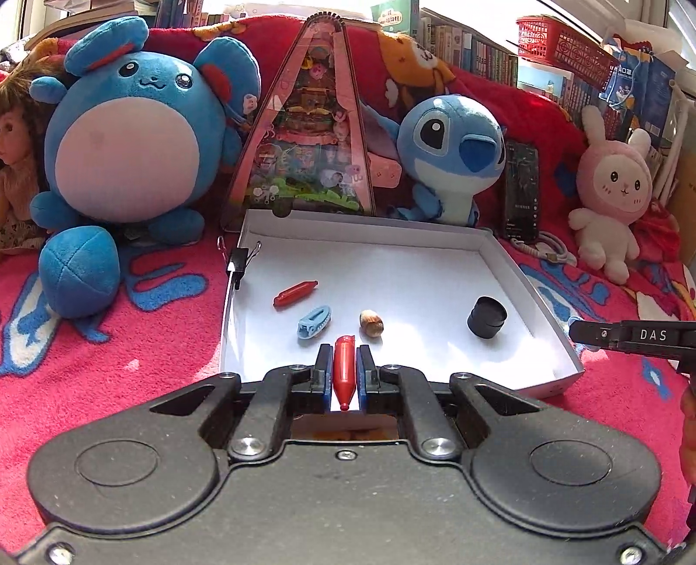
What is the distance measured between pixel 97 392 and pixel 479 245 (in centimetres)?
43.7

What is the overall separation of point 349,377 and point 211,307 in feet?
0.568

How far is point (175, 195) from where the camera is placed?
279 millimetres

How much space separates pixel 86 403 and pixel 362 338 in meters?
0.222

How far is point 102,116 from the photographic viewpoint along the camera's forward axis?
19.4 cm

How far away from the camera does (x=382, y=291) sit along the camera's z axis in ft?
1.021

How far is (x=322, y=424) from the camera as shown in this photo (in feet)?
0.600

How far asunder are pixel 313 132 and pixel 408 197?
5.74 inches

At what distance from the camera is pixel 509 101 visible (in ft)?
1.355

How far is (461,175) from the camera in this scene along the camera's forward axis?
0.341 m

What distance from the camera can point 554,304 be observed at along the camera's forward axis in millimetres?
346

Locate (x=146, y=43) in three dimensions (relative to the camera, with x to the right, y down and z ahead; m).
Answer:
(-0.206, -0.239, 0.223)

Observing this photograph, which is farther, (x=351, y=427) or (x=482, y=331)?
(x=482, y=331)

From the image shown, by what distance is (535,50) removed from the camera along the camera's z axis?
0.422 meters

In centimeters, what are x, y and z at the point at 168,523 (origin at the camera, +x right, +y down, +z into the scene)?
(-2.9, 4.0, 3.5)

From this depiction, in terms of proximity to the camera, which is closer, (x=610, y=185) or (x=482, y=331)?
(x=482, y=331)
